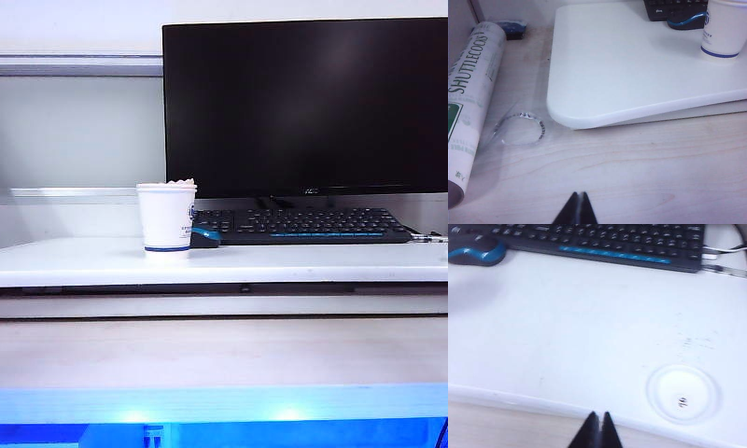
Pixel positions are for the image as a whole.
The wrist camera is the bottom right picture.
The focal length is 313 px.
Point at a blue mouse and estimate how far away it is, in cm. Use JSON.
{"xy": [473, 252], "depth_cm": 47.2}
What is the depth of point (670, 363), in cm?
35.8
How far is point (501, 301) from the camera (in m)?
0.429
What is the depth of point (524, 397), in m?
0.322
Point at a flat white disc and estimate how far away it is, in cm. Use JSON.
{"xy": [683, 393], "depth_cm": 32.6}
